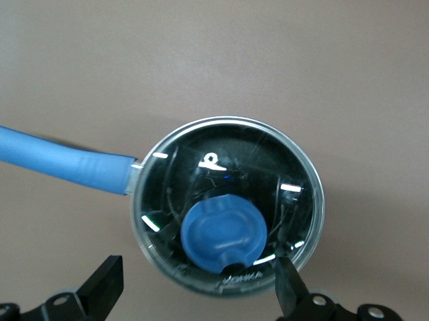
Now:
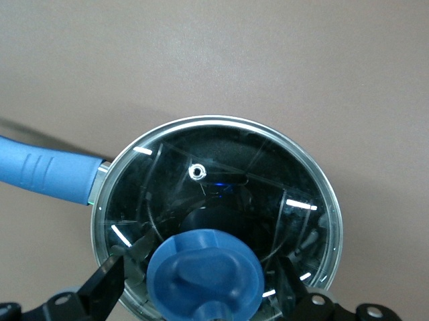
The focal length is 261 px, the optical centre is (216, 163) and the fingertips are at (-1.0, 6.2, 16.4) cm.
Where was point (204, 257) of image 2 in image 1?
[223, 216]
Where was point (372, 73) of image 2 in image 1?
[341, 75]
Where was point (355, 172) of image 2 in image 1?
[335, 156]
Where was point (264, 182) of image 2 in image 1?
[262, 170]
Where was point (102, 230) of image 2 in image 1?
[139, 217]
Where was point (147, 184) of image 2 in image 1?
[167, 180]
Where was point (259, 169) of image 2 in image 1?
[257, 160]
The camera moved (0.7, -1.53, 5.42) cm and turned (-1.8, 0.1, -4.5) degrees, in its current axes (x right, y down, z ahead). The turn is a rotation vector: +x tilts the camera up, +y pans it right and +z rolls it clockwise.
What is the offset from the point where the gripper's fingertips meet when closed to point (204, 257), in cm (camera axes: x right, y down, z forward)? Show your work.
Same point in image 1: (223, 216)
Lens distortion: small
Without the rotation = (223, 216) rotated by (1.8, -0.1, 4.5) degrees = (219, 208)
Disparity in y = 208 − 257 = -49 px
Pixels from centre = 208 − 163 = 45 px
Depth = (focal length × move down − pixels from centre × move ahead) ÷ disparity = (261 × (-1.53) − 45 × 5.42) ÷ (-49) = (-399.33 − 243.9) ÷ (-49) = -643.23 ÷ (-49) = 13.1 cm
Right of the camera = (x − centre x) × depth ÷ focal length = (204 − 216) × 13.1 ÷ 261 = -0.6 cm
Down from the camera = (y − centre y) × depth ÷ focal length = (257 − 163) × 13.1 ÷ 261 = 4.7 cm
Offset = (right, down, depth) − fingertips = (-0.6, 4.7, 13.1) − (-1.0, 6.2, 16.4) = (0.4, -1.5, -3.3) cm
Is that point where the fingertips would close? maybe
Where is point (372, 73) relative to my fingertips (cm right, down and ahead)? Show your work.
Same point in image 1: (341, 75)
Lens distortion: small
Without the rotation = (341, 75) rotated by (1.8, -0.1, 4.5) degrees = (349, 76)
Disparity in x = 349 − 372 = -23 px
Pixels from centre = 349 − 216 = 133 px
Depth = (focal length × move right − pixels from centre × move ahead) ÷ disparity = (261 × 0.7 − 133 × 5.42) ÷ (-23) = (182.7 − 720.86) ÷ (-23) = -538.16 ÷ (-23) = 23.4 cm
Right of the camera ≈ 14.2 cm
Down from the camera ≈ -8.2 cm
Offset = (right, down, depth) − fingertips = (14.2, -8.2, 23.4) − (-1.0, 6.2, 16.4) = (15.2, -14.4, 7.0) cm
Is that point where the fingertips would close? no
